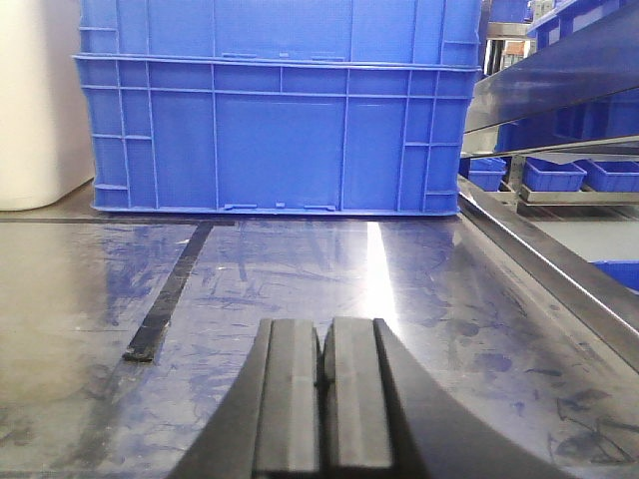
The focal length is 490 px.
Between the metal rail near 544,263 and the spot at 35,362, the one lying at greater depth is the metal rail near 544,263.
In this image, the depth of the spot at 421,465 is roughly sixty-two millimetres.
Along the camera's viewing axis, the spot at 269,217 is five hundred forty-eight millimetres out.
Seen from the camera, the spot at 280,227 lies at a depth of five hundred twenty-one millimetres.
